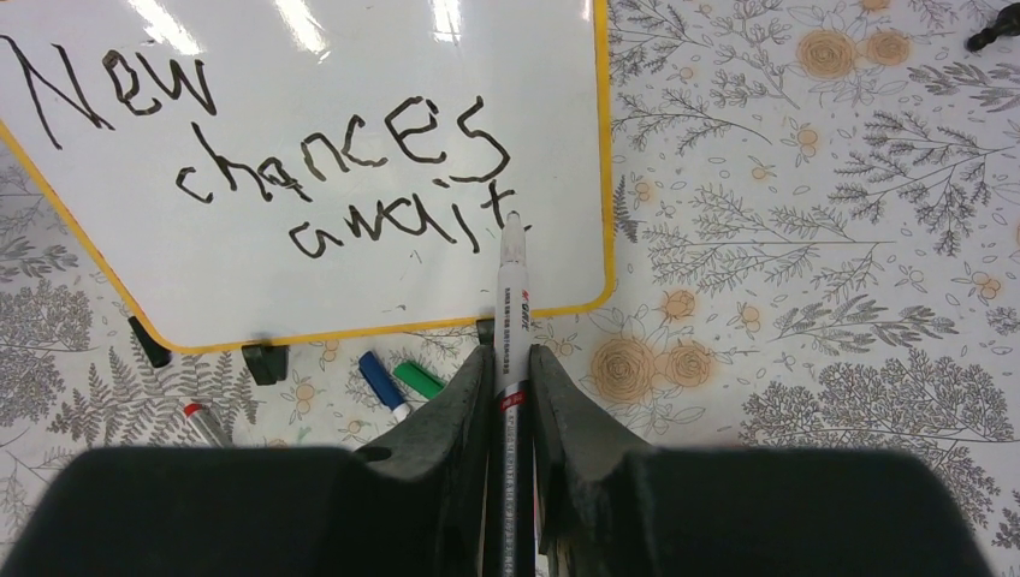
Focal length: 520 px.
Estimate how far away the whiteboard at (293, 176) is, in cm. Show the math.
Physical size ≈ 30.0 cm
Opposite edges: (33, 176), (608, 176)
Size in the image = 608 - 33 = 575 px
Distance from the camera = focal length · physical size / size in the image = 520 · 30.0 / 575 = 27.1 cm
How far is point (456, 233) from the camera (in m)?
0.291
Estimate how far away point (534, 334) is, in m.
0.344
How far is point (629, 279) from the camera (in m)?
0.345
